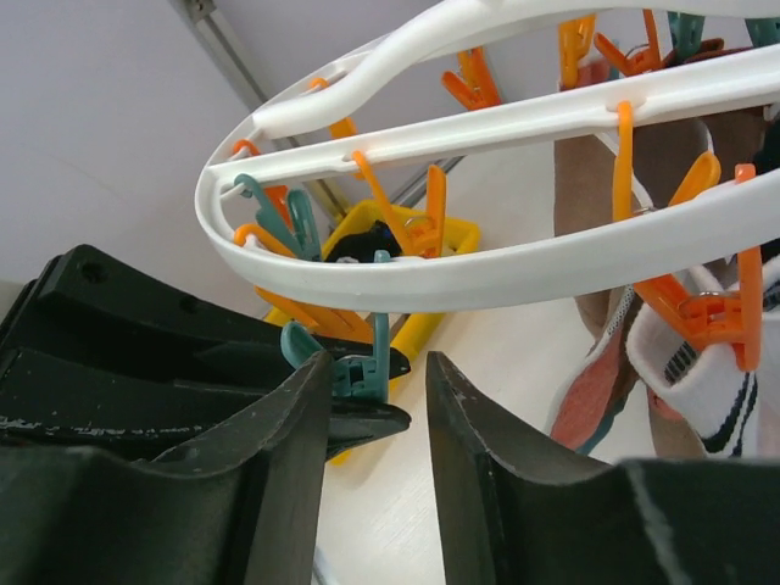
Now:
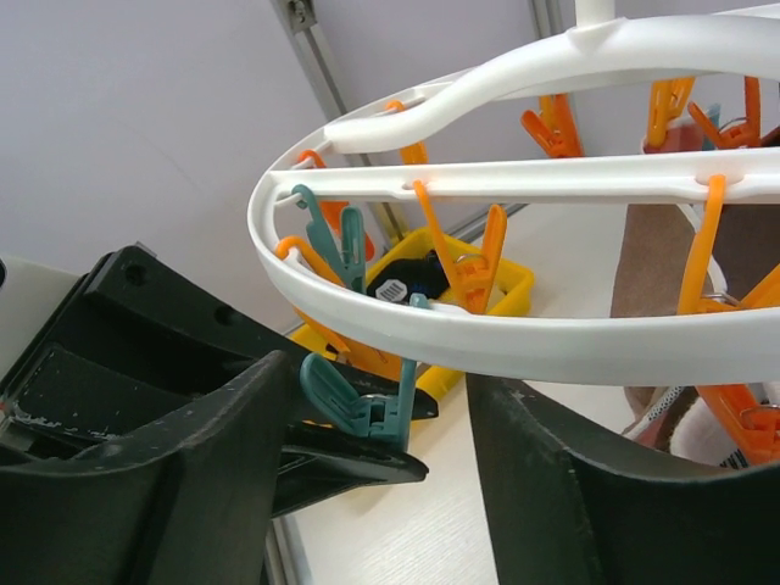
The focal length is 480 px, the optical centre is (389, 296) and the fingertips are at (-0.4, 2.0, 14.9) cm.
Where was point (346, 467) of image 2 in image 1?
[335, 432]
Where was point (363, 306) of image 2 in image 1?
[330, 272]
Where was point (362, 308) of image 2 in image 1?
[329, 274]
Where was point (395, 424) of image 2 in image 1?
[374, 381]
